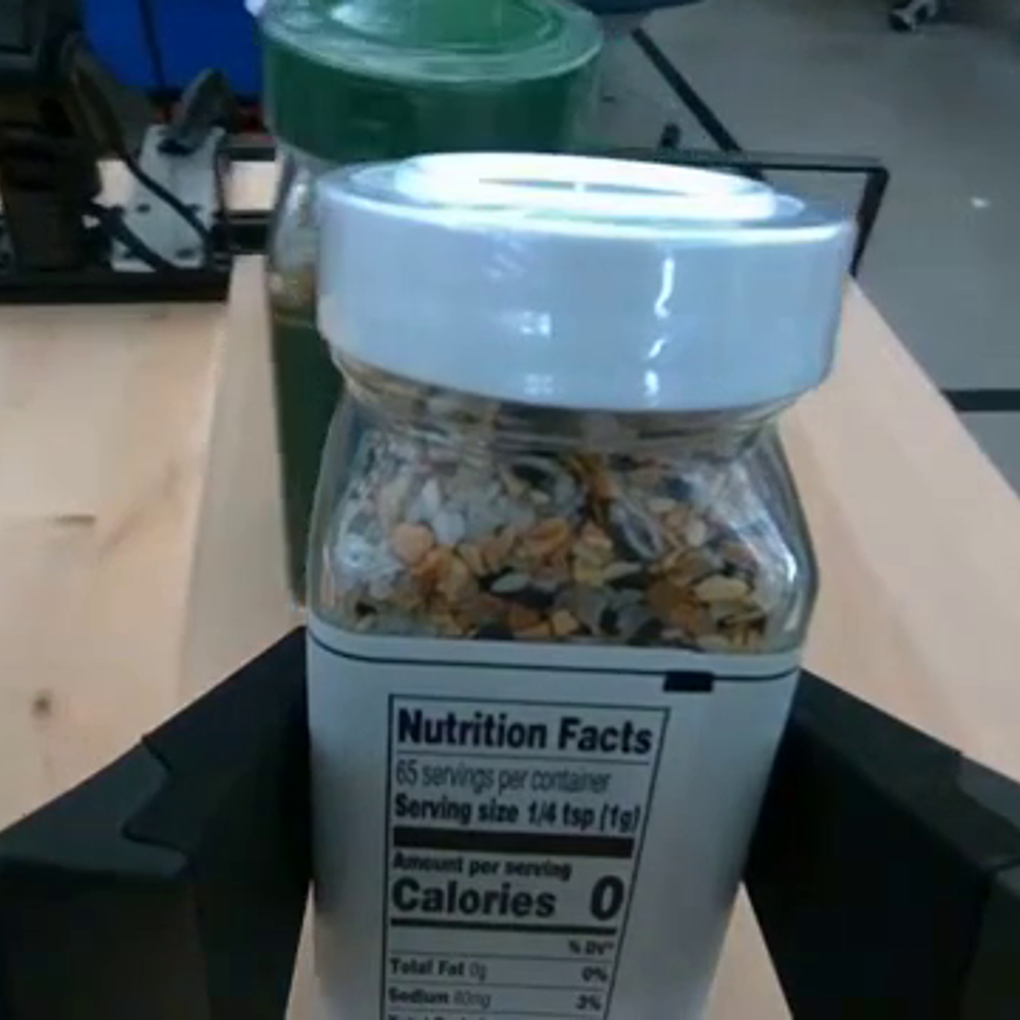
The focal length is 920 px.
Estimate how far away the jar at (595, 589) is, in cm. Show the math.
True size ≈ 4.2 cm
Edge pixels: (306, 583), (813, 595)
Size in the image = sqrt((813 - 306)^2 + (595 - 583)^2) = 507 px
Distance = focal length * true size / size in the image = 920 * 4.2 / 507 = 7.6 cm
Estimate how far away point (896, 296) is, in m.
2.102
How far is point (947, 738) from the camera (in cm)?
17.2
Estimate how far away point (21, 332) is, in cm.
49.9
